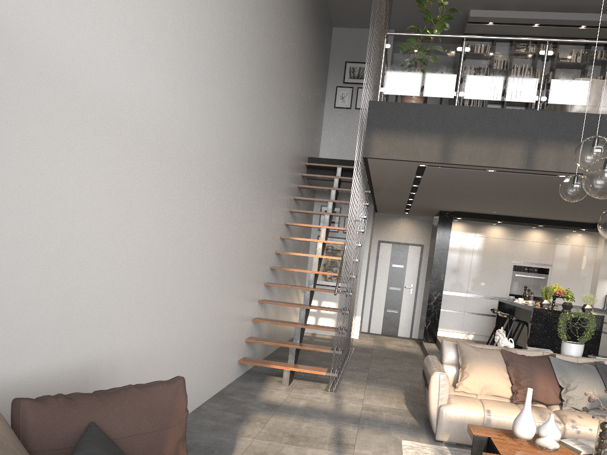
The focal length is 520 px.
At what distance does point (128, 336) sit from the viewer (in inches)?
130

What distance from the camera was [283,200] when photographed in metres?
7.67

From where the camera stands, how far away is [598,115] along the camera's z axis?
18.2 ft

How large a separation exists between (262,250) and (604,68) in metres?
4.18

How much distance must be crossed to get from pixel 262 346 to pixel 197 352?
8.77 feet

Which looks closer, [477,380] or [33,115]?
[33,115]

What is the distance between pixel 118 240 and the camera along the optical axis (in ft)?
10.3

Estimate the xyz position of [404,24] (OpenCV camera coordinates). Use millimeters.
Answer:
(1871, -3686, 10371)

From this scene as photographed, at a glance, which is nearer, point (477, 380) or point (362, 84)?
point (477, 380)

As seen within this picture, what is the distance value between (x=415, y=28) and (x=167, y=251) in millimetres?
4160

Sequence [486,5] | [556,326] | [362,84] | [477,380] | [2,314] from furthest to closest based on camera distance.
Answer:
[362,84]
[486,5]
[556,326]
[477,380]
[2,314]

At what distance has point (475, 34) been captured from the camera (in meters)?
9.92

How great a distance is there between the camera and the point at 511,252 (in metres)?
10.1

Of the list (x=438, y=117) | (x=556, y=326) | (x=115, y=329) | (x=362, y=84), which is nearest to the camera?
(x=115, y=329)

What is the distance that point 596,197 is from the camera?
315 centimetres

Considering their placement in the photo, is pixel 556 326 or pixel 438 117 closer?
pixel 438 117

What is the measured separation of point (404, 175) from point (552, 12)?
15.0 feet

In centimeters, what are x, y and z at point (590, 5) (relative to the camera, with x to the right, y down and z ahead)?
(457, -348, 901)

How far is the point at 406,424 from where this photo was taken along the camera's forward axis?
4.81 metres

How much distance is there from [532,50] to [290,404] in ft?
14.5

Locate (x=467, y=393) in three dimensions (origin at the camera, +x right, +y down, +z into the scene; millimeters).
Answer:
(1548, 1552, 4719)

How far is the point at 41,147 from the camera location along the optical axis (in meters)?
2.44

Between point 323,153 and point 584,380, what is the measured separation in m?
7.03
